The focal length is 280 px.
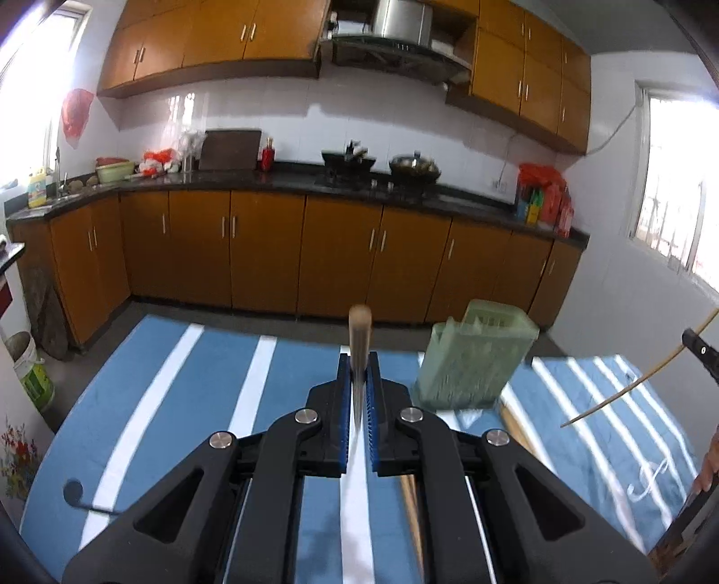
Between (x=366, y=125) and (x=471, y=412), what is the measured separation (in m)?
1.815

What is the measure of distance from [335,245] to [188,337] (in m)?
1.065

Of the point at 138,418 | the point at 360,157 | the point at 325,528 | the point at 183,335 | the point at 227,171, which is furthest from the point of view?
the point at 227,171

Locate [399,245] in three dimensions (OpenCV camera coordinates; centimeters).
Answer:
(21.6, -24.0, 143.3)

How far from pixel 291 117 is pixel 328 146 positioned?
1.096 ft

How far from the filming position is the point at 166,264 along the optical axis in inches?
52.37

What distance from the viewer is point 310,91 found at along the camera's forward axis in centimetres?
147.6

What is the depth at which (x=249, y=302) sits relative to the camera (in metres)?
1.504

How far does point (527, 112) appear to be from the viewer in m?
1.289

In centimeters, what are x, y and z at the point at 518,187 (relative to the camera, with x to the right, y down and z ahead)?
(128.2, -83.9, 184.4)

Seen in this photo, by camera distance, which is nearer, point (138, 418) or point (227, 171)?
point (138, 418)

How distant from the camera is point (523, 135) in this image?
168.9 centimetres

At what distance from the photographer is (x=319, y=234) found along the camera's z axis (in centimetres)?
136.3

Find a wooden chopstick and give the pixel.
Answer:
(360, 333)

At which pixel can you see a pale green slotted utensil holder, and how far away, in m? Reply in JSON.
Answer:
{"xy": [477, 355], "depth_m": 0.308}

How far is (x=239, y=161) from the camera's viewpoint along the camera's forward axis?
1.580m

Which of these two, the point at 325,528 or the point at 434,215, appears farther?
the point at 434,215

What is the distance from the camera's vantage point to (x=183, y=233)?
1263mm

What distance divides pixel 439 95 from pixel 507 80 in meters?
0.524
